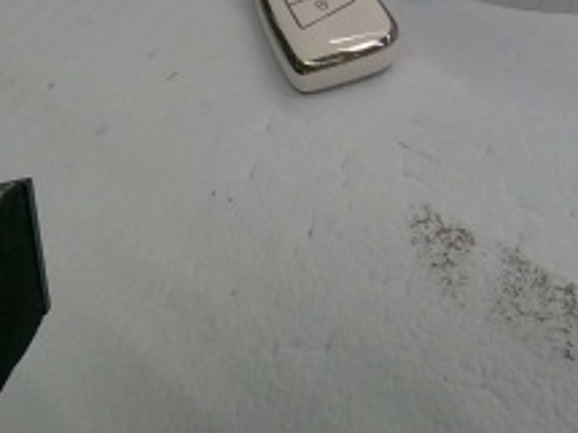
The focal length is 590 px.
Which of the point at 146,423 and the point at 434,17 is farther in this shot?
the point at 434,17

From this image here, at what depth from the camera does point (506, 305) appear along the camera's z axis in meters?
0.156

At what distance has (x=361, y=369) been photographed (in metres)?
0.148

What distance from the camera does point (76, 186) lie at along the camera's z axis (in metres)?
0.179

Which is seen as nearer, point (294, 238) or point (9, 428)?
point (9, 428)

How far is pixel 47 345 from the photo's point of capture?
0.499 ft

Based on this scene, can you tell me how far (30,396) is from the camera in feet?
0.476

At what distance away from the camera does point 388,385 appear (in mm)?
146

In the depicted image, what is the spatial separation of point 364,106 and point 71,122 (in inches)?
3.90

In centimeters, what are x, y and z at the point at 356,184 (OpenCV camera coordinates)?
(2.0, -1.0, 17.7)

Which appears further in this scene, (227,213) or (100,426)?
(227,213)

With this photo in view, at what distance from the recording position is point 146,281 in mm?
161

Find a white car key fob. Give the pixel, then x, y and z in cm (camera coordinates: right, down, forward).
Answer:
(323, 17), at (1.2, -6.7, 19.5)

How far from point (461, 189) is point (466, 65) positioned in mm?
53

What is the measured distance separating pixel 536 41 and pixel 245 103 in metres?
0.106

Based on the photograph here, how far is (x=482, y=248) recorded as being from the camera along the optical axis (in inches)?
6.48

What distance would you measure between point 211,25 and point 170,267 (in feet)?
0.336

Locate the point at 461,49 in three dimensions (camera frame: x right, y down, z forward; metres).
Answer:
(0.061, -0.059, 0.207)
